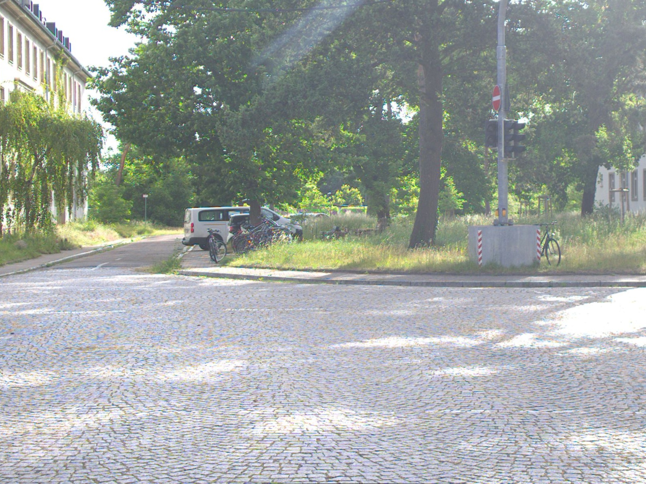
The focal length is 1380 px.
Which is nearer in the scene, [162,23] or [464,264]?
[464,264]

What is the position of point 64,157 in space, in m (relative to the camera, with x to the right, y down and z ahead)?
(-11.30, -3.65, 60.65)

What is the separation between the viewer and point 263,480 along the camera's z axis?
770 cm

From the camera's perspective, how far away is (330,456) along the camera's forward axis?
8432mm

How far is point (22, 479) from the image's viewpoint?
7.86 meters

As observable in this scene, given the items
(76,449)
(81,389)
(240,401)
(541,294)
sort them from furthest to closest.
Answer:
(541,294) → (81,389) → (240,401) → (76,449)

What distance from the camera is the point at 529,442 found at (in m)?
9.07

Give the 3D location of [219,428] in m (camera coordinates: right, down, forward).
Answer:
(-0.71, 1.28, 9.55)

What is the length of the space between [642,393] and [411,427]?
2739 millimetres

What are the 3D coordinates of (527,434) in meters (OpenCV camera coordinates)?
(1.39, 1.31, 9.44)

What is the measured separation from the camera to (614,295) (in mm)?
23536

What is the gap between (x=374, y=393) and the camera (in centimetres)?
1145

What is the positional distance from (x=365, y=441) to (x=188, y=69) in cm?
4001

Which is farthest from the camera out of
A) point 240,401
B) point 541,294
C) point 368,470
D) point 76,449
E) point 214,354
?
point 541,294

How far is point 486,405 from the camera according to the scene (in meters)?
10.8

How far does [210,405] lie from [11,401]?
5.45 feet

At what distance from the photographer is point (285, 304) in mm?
22170

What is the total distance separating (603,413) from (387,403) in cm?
167

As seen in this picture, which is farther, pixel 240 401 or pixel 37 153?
pixel 37 153

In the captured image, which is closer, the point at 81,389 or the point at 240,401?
the point at 240,401

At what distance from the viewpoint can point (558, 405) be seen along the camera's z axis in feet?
35.5

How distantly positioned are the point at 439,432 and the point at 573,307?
11.9 metres

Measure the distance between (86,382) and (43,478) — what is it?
4159 millimetres
